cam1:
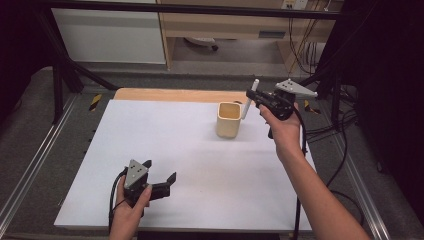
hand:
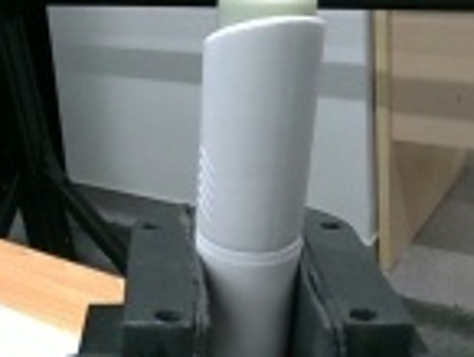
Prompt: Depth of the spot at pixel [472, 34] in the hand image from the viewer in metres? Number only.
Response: 1.34

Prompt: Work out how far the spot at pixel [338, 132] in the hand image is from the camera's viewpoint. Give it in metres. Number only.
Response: 1.54

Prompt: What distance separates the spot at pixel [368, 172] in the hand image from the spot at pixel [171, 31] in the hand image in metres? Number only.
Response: 0.55

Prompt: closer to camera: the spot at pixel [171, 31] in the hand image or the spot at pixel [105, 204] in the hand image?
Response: spot at pixel [171, 31] in the hand image

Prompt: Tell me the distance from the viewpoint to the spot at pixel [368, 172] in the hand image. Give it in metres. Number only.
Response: 1.54

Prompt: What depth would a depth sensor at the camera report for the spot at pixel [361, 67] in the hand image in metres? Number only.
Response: 1.45

